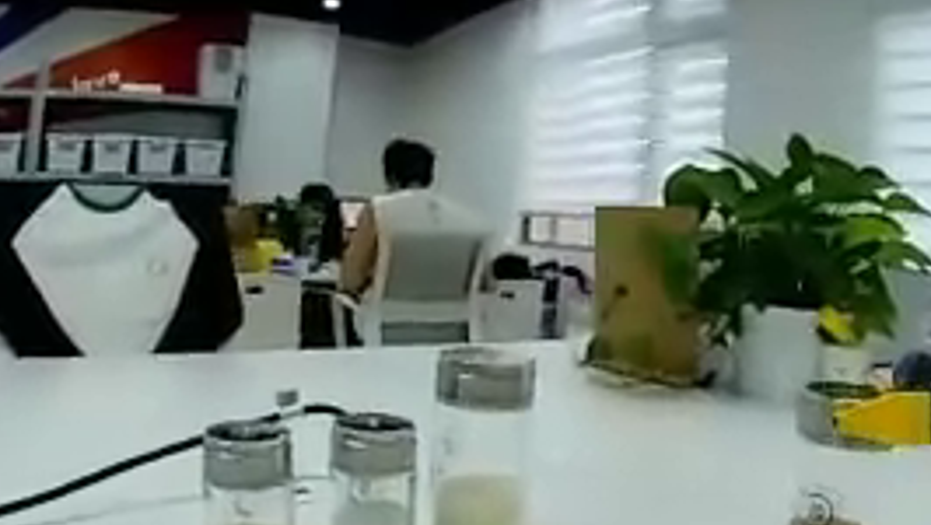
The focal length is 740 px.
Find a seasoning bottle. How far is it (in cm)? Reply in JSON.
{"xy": [481, 439], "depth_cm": 38.9}
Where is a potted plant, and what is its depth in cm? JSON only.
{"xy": [799, 239], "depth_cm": 88.1}
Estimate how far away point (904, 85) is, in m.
2.36
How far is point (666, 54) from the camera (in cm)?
342.7
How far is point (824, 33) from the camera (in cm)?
262.1
